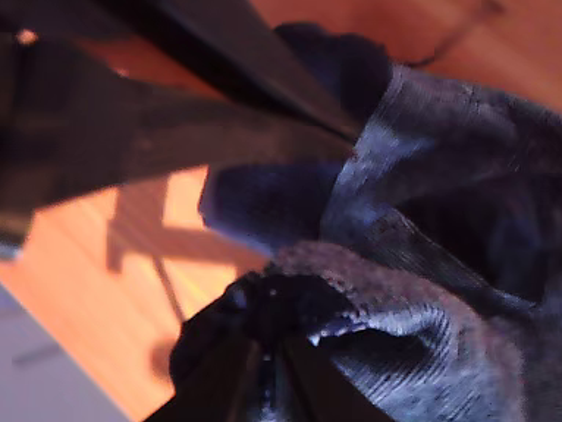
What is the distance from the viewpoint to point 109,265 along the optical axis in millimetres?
247

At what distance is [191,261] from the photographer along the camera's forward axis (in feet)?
0.774

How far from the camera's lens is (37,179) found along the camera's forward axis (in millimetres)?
87

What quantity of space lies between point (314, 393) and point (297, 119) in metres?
0.056

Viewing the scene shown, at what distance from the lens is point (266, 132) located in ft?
0.418

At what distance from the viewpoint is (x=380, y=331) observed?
13.8 centimetres

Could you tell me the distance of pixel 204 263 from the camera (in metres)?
0.234

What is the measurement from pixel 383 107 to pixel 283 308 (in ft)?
0.213

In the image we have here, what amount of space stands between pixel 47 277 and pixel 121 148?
0.563 ft

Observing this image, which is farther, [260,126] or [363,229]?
[363,229]

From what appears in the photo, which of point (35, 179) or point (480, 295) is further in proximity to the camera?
point (480, 295)

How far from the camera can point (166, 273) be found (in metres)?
0.240

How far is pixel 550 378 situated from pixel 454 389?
4.0cm

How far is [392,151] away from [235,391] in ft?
0.280

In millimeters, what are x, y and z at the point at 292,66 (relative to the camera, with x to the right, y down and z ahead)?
(2, -29, 131)

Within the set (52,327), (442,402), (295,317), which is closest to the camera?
(295,317)

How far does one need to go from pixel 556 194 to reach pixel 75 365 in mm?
186

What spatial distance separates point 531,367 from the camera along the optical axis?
0.565ft

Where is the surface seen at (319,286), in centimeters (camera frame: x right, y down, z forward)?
(0.7, 1.4, 12.8)

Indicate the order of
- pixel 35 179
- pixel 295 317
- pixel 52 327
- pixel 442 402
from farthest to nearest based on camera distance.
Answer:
pixel 52 327 → pixel 442 402 → pixel 295 317 → pixel 35 179

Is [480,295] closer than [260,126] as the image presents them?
No

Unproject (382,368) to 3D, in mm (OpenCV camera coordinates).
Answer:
(21, 33, 140)

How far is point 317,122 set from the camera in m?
0.136
